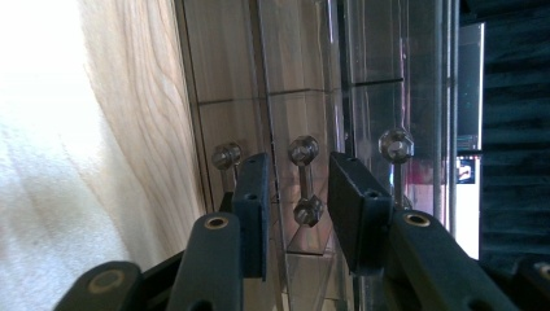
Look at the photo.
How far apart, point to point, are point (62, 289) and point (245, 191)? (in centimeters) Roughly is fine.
6
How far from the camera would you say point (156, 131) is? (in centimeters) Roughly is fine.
11
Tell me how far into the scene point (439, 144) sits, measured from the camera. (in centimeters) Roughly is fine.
10
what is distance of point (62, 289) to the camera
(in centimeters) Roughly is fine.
7
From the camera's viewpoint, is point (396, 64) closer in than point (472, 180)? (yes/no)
yes
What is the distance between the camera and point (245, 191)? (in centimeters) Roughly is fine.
8
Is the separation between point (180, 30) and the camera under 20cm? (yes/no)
yes
